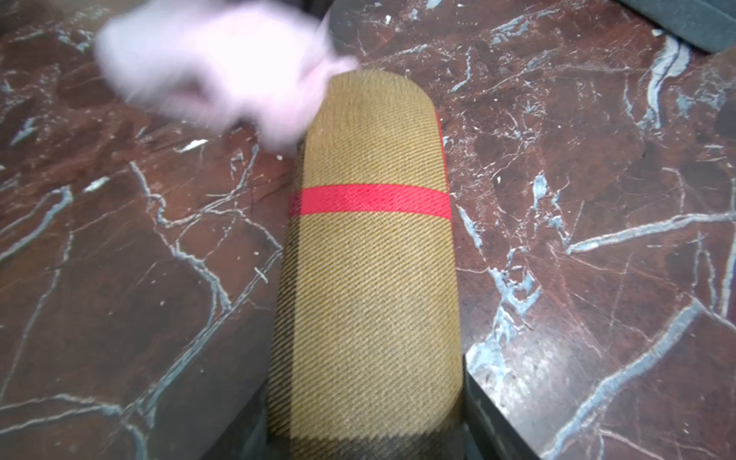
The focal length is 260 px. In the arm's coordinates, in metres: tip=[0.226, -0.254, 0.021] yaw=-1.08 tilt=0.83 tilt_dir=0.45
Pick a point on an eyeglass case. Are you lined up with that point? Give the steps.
Eyeglass case: pixel (370, 278)
Spot straight below the gripper: (367, 374)
Gap right in the picture ≈ 0.000 m
Gap up in the picture ≈ 0.027 m
Picture right, in the arm's axes = (cos(yaw), sin(yaw)) = (cos(-1.08), sin(-1.08)) = (0.471, -0.882)
Picture up, in the arm's axes = (-sin(yaw), cos(yaw)) = (0.882, 0.471)
Move = gap right · picture right + gap up · picture up = 0.000 · (0.471, -0.882) + 0.027 · (0.882, 0.471) = (0.024, 0.013) m
Target = tip + move = (0.226, -0.254) + (0.024, 0.013) = (0.250, -0.241) m
Distance to move = √(0.024² + 0.013²) = 0.027 m
Lined up (within 0.02 m)? 0.027 ≥ 0.02, so no
